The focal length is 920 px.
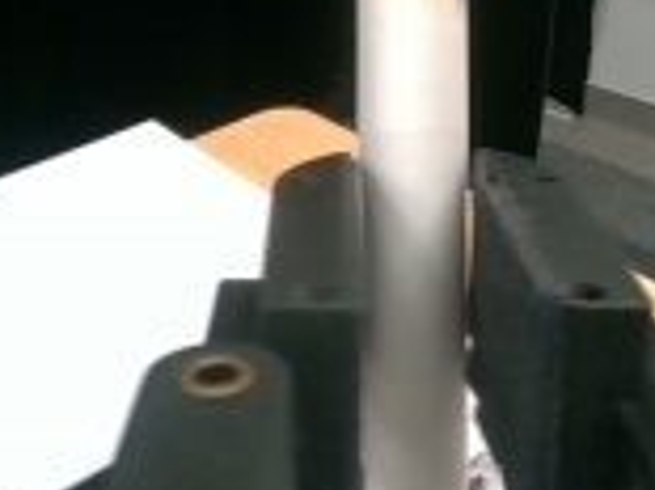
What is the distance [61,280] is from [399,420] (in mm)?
333

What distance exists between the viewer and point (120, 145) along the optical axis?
50.8cm

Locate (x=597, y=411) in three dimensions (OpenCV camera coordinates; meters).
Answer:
(0.021, 0.013, 0.073)

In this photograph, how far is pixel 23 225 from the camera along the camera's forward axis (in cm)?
44.5

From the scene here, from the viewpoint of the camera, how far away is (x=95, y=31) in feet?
3.278

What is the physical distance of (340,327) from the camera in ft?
0.242

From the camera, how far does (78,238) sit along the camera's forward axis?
1.422 ft

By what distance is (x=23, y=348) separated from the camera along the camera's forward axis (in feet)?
1.217

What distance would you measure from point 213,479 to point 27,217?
419mm

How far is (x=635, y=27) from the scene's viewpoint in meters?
1.739

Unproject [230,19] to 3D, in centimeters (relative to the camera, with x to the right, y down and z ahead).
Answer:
(-12.1, -28.4, 113.5)

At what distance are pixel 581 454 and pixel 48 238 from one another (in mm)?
391

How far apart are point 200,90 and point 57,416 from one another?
0.852 meters

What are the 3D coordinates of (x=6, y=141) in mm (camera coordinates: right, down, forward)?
(-343, -112, 977)

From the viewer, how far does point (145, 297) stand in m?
0.395

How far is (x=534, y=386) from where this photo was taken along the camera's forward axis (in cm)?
7.6
